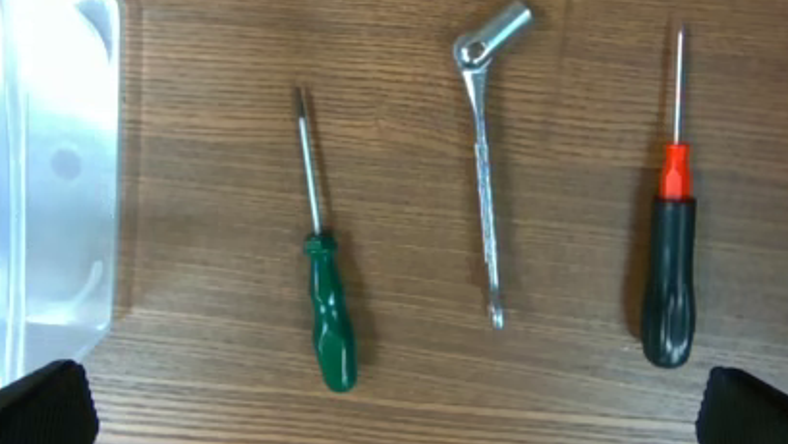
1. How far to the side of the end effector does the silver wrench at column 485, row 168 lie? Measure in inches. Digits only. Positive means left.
-1.5
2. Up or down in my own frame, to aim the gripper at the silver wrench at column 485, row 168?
down
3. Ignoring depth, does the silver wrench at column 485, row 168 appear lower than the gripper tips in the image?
no
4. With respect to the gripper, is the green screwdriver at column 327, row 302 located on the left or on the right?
left
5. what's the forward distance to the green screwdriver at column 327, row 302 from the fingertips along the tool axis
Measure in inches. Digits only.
6.1
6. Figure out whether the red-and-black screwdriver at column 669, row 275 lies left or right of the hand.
right
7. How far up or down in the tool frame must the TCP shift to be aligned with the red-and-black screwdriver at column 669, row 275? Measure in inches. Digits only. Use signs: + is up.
-3.2
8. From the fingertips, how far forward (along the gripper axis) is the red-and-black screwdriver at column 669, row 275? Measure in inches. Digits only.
6.0
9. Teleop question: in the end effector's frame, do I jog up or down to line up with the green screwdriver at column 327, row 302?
down
